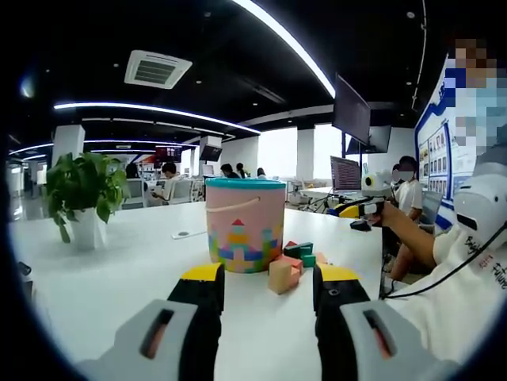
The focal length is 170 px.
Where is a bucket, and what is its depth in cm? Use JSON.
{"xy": [245, 208], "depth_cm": 32.5}
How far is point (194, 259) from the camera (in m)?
0.384
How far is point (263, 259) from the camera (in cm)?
35.0
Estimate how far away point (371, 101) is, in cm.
295.6
